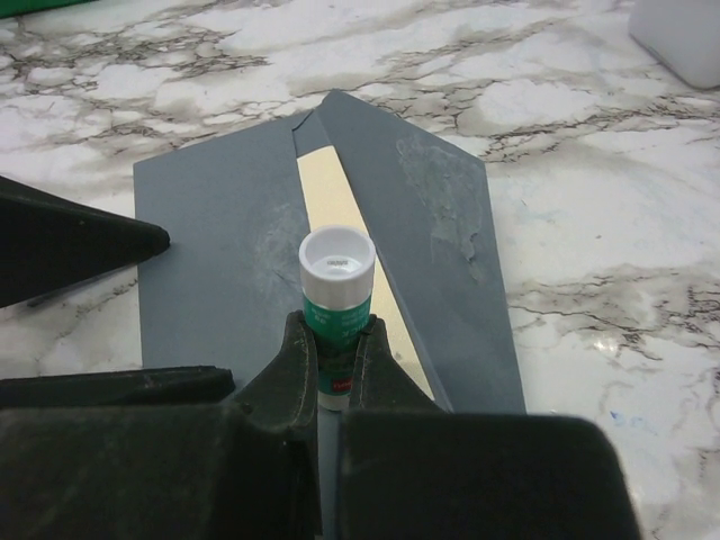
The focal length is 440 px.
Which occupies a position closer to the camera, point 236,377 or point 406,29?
point 236,377

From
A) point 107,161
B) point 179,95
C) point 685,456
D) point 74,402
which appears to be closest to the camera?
point 74,402

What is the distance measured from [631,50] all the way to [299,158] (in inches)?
8.49

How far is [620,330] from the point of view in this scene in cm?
17.0

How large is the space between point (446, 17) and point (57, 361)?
0.32m

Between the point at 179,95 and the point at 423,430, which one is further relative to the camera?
the point at 179,95

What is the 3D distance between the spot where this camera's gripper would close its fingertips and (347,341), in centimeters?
2.7

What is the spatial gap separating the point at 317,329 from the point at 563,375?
0.10 meters

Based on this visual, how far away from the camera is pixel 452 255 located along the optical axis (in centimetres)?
17.7

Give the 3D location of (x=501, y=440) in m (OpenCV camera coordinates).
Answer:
(0.010, 0.012, 0.033)

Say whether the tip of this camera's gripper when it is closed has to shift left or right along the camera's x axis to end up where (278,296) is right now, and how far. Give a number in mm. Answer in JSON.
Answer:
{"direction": "left", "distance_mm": 31}

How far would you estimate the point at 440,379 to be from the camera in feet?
0.54

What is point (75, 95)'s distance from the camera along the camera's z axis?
300mm

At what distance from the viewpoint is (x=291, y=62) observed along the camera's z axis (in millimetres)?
298

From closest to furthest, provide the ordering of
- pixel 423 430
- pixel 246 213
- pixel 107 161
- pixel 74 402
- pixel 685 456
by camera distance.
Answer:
1. pixel 423 430
2. pixel 74 402
3. pixel 685 456
4. pixel 246 213
5. pixel 107 161

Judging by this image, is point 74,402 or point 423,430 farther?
point 74,402

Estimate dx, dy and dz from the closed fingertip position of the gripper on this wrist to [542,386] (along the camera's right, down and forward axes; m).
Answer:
(0.072, 0.022, 0.012)

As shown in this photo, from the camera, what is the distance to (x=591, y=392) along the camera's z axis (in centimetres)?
15.8

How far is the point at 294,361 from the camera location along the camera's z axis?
0.345 ft

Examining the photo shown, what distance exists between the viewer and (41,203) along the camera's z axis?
0.552 feet

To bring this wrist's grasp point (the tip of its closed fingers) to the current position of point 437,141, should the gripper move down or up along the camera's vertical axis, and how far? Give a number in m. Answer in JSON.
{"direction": "up", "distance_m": 0.078}

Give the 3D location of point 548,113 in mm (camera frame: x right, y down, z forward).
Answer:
(103, -89, 244)

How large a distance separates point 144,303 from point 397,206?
0.403 feet

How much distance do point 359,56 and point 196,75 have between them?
11.2 cm

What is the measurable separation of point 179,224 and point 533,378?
179mm

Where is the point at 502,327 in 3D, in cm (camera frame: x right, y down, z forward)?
(5.2, 2.1, 16.4)

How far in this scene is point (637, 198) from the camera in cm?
20.5
